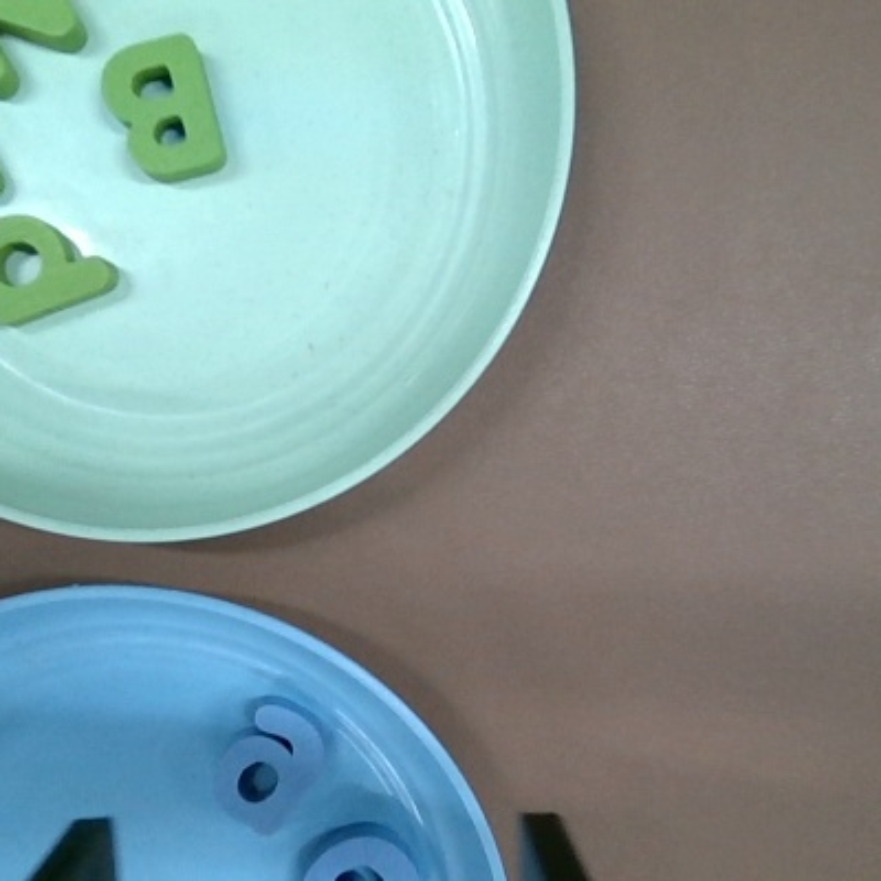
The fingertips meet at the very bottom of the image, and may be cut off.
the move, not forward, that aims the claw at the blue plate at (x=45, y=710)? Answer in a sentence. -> Aligning the claw with the blue plate at (x=45, y=710) in the end effector's frame takes 7.7 centimetres to the left and 0.4 centimetres up.
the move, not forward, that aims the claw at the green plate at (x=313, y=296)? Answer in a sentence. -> Aligning the claw with the green plate at (x=313, y=296) in the end effector's frame takes 0.4 centimetres to the left and 11.4 centimetres up.
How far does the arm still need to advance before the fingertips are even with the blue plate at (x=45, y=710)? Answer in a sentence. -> Projected onto the approach axis, the distance from the fingertips to the blue plate at (x=45, y=710) comes to 6.7 centimetres.
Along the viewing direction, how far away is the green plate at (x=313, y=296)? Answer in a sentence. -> In camera coordinates, the green plate at (x=313, y=296) has a depth of 22.2 centimetres.
